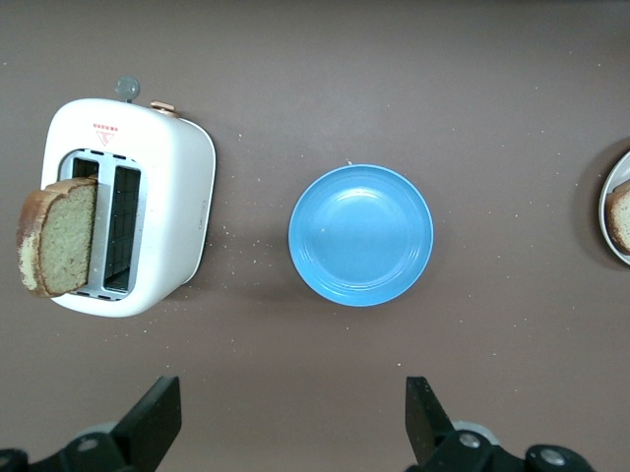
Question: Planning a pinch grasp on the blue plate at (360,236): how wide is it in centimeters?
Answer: 19.8

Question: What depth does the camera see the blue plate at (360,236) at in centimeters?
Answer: 54.0

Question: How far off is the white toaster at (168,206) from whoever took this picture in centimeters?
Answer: 38.5

